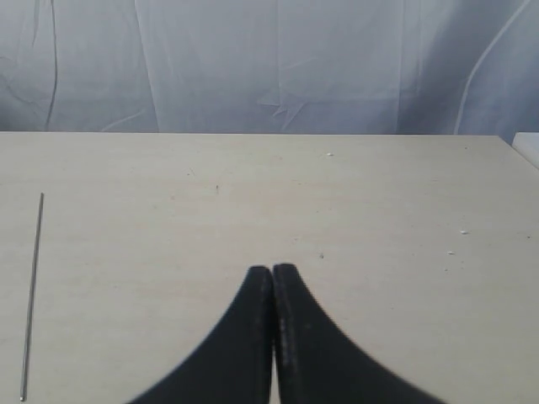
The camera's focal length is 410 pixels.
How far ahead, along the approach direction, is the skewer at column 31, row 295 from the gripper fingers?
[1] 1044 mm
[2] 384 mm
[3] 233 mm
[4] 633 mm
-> 3
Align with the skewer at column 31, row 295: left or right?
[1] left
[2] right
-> 1
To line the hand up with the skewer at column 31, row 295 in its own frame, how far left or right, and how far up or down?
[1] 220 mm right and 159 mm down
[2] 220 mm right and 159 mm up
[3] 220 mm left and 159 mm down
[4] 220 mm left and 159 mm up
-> 3
